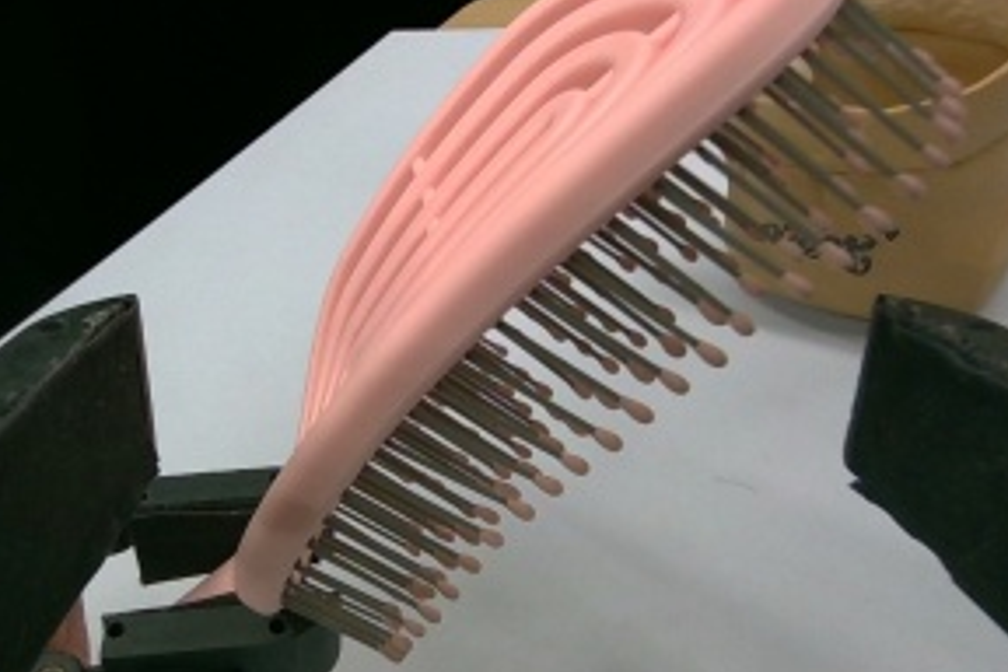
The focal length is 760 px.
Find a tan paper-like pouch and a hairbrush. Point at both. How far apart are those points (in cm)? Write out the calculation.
Tan paper-like pouch: at (974, 19), depth ~ 20.3 cm
Hairbrush: at (691, 57), depth ~ 7.3 cm
Difference in the image plane ~ 13.1 cm
Depth difference = 20.3 - 7.3 = 13.0 cm
Total distance = sqrt(difference in the image plane**2 + depth difference**2) = sqrt(13.1**2 + 13.0**2) = 18.5 cm
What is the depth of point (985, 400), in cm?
7.5
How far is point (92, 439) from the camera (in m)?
0.080
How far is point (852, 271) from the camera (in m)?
0.195
